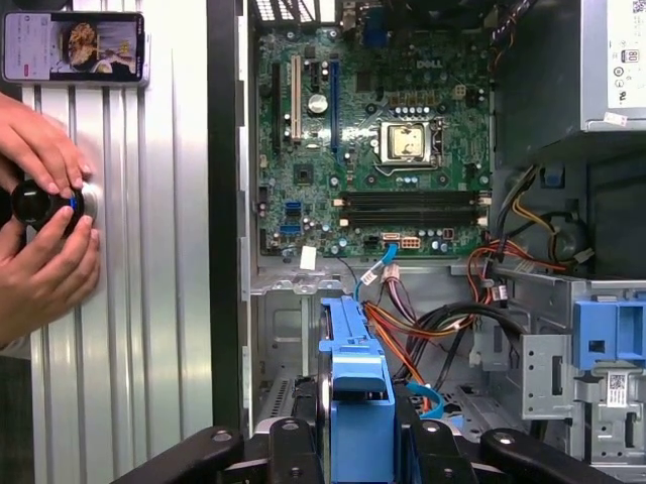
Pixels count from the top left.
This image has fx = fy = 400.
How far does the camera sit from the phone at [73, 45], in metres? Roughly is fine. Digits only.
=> 0.43
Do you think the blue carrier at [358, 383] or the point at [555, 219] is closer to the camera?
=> blue carrier at [358, 383]
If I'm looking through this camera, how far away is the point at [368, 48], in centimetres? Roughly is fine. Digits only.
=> 42
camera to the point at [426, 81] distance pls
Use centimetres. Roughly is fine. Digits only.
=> 41
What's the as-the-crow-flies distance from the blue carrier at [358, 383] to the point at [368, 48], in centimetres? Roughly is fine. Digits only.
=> 39
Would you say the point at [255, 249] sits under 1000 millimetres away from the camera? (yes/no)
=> yes
